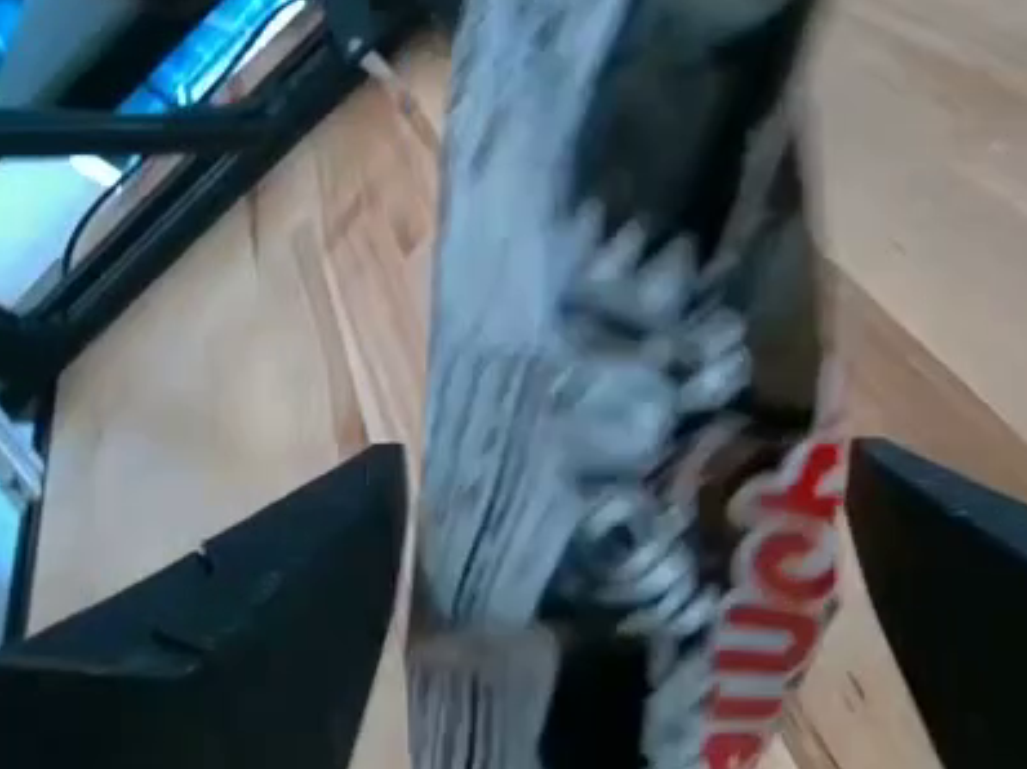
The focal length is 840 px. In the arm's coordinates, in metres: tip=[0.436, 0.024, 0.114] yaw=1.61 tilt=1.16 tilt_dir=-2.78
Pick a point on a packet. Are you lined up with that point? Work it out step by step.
Packet: pixel (574, 357)
Going straight down, the gripper lands at: (628, 474)
Error right in the picture ≈ 0.015 m, after correcting for the viewing angle (in raw pixels, the point is left of the landing spot)
Error up in the picture ≈ -0.010 m, after correcting for the viewing angle (in raw pixels, the point is above the landing spot)
Picture right, in the arm's axes = (cos(yaw), sin(yaw)) = (cos(1.61), sin(1.61)) = (-0.039, 0.999)
Picture up, in the arm's axes = (-sin(yaw), cos(yaw)) = (-0.999, -0.039)
Move = error right × picture right + error up × picture up = 0.015 × (-0.039, 0.999) + (-0.010) × (-0.999, -0.039) = (0.009, 0.015) m
Goal = tip + move = (0.436, 0.024) + (0.009, 0.015) = (0.445, 0.039) m
Distance to move = √(0.009² + 0.015²) = 0.017 m
Lined up (within 0.02 m)? 0.017 < 0.02, so yes
